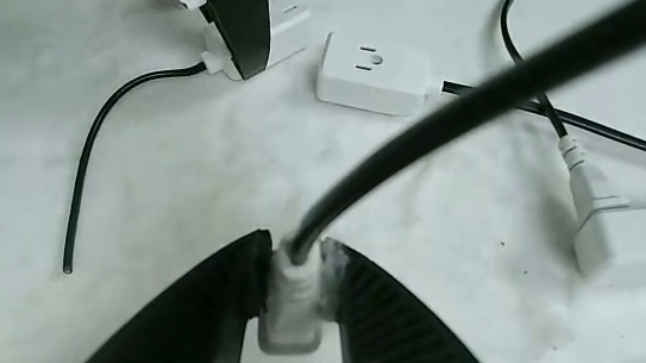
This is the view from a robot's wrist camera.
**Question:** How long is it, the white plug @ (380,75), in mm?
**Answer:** It's 50 millimetres long.

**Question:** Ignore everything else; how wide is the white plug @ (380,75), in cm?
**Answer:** I'd say 4 centimetres.

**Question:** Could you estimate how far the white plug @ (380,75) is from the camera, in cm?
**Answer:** Looks like 25 centimetres.

